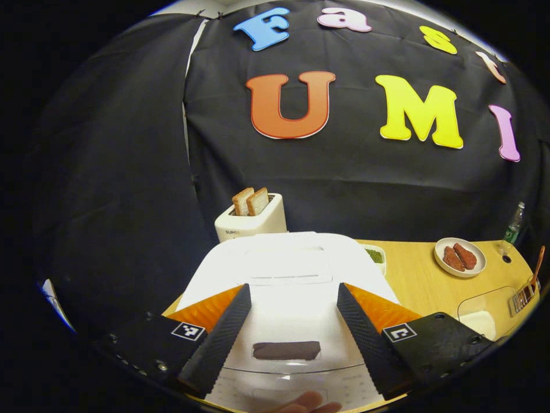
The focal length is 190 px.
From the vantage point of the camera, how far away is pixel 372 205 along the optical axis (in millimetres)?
567

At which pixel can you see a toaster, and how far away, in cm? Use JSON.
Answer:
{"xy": [250, 219], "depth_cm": 39.3}

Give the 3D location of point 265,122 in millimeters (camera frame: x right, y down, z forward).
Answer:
(-42, -315, 567)

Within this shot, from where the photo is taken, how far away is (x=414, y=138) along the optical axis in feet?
1.44

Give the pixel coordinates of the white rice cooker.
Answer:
(291,263)

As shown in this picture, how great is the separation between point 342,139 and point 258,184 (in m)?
0.33

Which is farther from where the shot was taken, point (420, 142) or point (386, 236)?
point (386, 236)

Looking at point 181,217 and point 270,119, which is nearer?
point 270,119

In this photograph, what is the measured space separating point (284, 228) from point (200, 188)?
0.38 m

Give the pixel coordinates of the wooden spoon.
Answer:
(540, 259)

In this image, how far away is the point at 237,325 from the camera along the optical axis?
106 millimetres

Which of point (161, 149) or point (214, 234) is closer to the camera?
point (161, 149)

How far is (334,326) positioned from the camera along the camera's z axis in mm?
119

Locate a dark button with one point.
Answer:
[287,350]

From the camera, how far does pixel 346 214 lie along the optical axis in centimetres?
60.7

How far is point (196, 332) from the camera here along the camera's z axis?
0.07 metres

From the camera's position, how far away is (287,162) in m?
0.59

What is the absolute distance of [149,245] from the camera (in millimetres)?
550

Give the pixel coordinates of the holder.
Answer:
(523,297)

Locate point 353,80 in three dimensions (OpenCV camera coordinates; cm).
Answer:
(23.5, -47.3, 43.4)

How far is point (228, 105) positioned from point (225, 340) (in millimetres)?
710

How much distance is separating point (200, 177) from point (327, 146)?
488 mm
